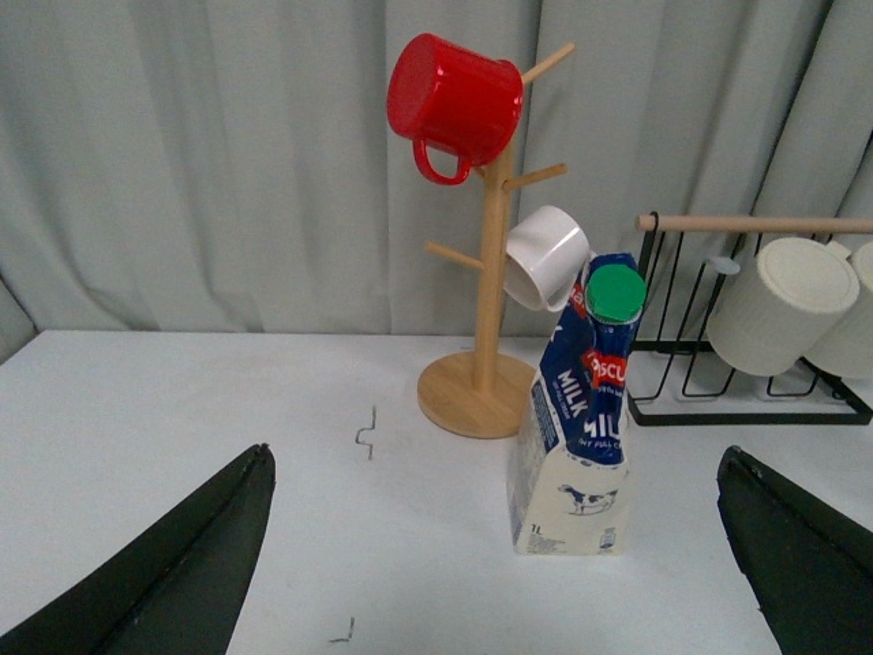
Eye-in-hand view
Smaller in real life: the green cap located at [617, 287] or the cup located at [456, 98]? the green cap
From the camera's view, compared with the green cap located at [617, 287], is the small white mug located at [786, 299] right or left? right
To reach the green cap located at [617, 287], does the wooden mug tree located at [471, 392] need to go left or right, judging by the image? right
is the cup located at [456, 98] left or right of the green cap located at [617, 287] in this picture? left
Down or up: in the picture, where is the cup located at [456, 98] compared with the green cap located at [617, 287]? up
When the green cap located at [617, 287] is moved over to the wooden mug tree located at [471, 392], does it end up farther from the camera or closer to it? farther
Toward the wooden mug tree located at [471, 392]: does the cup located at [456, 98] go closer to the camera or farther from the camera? farther
